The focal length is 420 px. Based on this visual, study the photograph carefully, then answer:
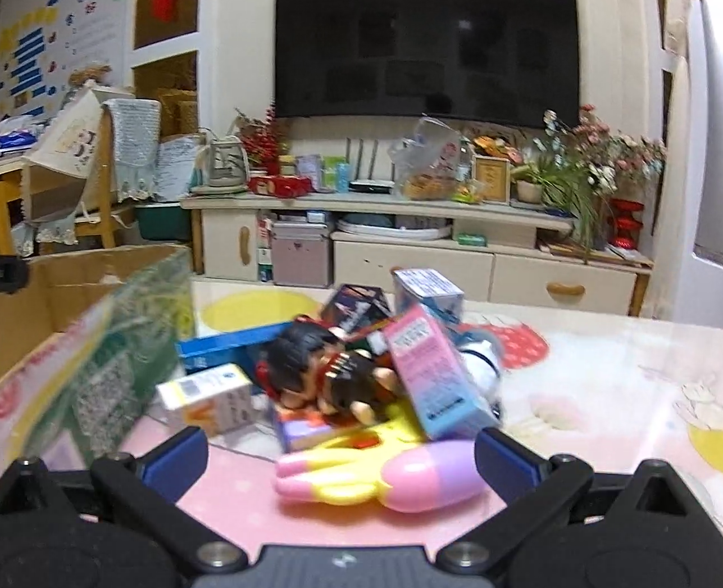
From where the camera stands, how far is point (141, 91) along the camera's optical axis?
5.007 feet

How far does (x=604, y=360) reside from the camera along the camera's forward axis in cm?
36.8

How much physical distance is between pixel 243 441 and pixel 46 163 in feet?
4.60

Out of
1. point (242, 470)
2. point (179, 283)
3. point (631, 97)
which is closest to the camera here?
point (242, 470)

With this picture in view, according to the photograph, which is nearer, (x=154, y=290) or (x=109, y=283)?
(x=154, y=290)

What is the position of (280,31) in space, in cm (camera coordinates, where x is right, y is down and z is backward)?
(-29.0, -99.3, -132.0)

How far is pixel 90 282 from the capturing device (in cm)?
35.1

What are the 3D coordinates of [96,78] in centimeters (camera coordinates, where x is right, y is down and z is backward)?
(-115.6, -99.6, -139.9)

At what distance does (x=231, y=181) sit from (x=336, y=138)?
414 mm

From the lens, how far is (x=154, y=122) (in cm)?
142.6

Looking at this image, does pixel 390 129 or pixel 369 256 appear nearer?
pixel 369 256

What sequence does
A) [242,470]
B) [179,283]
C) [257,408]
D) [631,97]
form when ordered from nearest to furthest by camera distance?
[242,470], [257,408], [179,283], [631,97]

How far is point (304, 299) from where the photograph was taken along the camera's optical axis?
0.50 metres

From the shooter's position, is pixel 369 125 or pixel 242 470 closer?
pixel 242 470

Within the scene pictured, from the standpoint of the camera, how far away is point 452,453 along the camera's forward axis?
0.681 ft

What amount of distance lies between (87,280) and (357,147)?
1.27 m

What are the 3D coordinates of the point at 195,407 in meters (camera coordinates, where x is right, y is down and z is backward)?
(-0.108, 0.073, -0.248)

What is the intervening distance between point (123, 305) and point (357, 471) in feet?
0.61

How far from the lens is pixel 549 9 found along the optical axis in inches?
43.89

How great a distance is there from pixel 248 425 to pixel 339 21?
1.47 m

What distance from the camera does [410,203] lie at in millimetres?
1247

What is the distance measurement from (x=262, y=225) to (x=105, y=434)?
118.9cm

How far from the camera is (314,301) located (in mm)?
498
